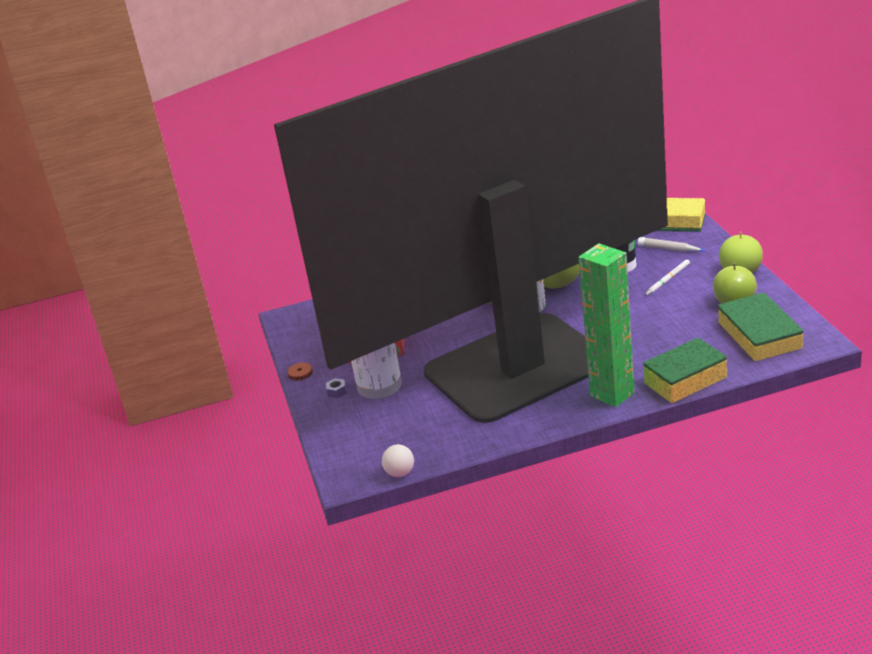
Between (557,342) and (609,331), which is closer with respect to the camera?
(609,331)

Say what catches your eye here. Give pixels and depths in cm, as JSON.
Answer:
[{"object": "sponge", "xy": [685, 214], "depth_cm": 193.2}]

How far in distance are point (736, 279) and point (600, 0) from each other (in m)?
3.859

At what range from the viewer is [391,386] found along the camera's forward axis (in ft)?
5.493

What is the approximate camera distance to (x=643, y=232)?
1704mm

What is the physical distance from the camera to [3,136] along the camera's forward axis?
343.6 cm

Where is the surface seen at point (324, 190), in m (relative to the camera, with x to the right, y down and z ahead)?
(-0.128, -0.158, 1.420)

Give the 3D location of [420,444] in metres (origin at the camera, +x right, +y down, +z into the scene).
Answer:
(-0.020, 0.151, 1.579)

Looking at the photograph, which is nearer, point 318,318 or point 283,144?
point 283,144

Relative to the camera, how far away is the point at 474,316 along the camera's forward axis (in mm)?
1820

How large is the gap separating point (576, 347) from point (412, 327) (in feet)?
0.852

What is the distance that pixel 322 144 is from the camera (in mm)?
1394

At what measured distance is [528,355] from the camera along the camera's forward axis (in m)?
1.653

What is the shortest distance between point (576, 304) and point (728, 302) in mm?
224

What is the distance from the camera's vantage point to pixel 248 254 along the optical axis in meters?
3.776

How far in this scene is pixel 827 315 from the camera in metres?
3.080

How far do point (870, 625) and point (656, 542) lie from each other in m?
0.439

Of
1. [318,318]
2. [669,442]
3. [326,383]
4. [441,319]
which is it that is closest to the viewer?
[318,318]
